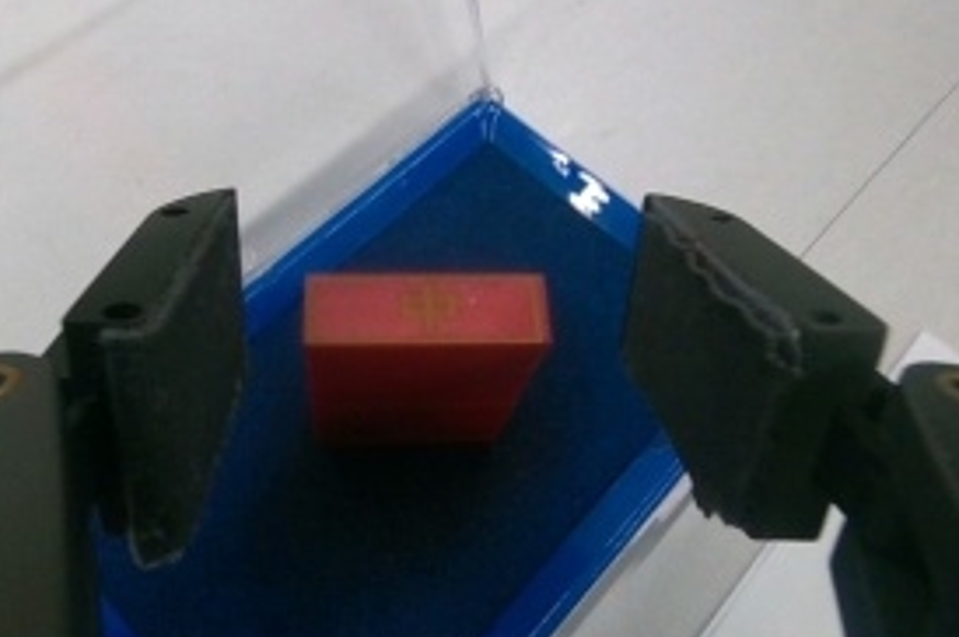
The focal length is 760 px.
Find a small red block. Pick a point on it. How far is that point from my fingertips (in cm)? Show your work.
Where the fingertips would meet: pixel (418, 289), depth ≈ 10.8 cm
Small red block: pixel (428, 355), depth ≈ 10.0 cm
Forward = object depth − fingertip depth = 10.0 − 10.8 = -0.8 cm
Right of the fingertips ≈ 0.1 cm
Down from the fingertips ≈ 0.9 cm
Total distance = √(forward² + right² + down²) = √((-0.8)² + 0.1² + 0.9²) = 1.2 cm
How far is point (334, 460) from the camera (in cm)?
13.4
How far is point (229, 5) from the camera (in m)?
0.20
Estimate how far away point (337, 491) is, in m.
0.13
